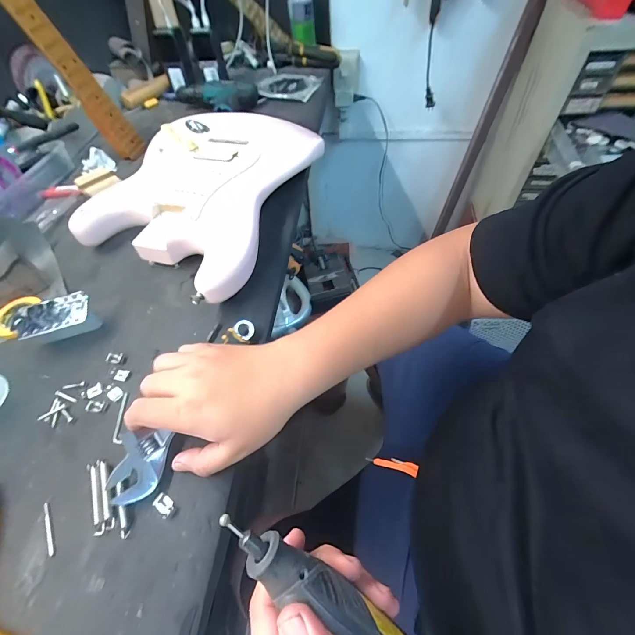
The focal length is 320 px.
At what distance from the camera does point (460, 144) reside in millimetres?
1154

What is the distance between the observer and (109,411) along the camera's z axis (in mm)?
341

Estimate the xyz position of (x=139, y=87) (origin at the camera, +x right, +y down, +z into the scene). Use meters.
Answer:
(-0.429, -0.552, 0.780)

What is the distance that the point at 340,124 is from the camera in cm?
107.8

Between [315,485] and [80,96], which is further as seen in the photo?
[315,485]

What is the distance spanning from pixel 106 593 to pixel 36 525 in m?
0.09

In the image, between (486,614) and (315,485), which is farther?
(315,485)

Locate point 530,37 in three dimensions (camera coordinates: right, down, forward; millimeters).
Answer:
(546, -719, 832)

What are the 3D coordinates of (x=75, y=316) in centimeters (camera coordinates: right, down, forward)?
(-27.7, -0.1, 37.2)

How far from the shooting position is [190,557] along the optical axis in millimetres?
266

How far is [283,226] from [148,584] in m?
0.46

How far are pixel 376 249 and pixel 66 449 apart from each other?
139.2 cm

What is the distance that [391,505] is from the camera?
1.460 feet

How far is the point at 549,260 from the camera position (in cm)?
26.9

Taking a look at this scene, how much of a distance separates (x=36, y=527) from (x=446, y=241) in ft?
1.60

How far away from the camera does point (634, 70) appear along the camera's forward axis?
663 mm

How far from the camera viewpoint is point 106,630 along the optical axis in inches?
9.58

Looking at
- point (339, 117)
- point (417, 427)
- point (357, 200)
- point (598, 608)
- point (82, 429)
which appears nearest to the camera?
point (598, 608)

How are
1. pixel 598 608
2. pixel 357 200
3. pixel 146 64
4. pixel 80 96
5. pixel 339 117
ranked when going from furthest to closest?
pixel 357 200, pixel 339 117, pixel 146 64, pixel 80 96, pixel 598 608

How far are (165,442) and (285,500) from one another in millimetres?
698

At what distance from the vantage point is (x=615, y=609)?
6.31 inches

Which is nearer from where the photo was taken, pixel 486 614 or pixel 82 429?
pixel 486 614

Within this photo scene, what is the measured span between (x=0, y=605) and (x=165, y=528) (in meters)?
0.13
